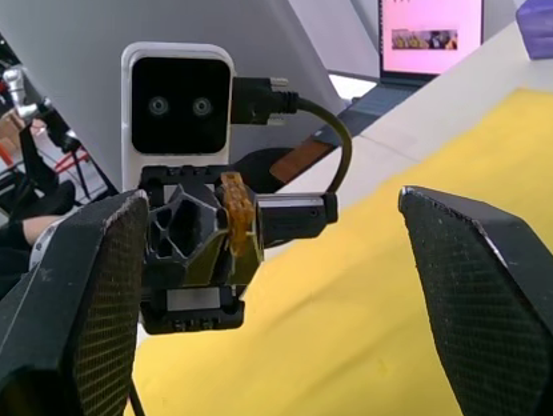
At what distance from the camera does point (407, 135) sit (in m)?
0.659

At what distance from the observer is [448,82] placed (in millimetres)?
709

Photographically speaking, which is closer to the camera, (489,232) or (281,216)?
(489,232)

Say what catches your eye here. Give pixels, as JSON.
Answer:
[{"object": "orange fuse", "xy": [239, 224]}]

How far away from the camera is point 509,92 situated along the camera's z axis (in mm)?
610

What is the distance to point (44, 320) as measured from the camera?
0.061 meters

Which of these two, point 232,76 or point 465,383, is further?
point 232,76

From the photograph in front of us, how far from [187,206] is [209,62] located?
0.062 meters

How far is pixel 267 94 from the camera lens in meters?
0.246

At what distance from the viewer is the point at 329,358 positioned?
1.297ft

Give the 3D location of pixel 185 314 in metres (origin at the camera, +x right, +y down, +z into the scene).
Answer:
(-0.033, 0.038, 0.188)

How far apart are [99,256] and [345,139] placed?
0.251 m

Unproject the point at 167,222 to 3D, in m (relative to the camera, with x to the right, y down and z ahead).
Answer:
(-0.039, 0.005, 0.186)

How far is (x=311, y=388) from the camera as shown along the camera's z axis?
1.247 ft

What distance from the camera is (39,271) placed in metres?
0.068

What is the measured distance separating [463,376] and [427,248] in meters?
0.023

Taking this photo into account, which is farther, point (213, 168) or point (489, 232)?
point (213, 168)

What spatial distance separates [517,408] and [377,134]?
64.9 centimetres
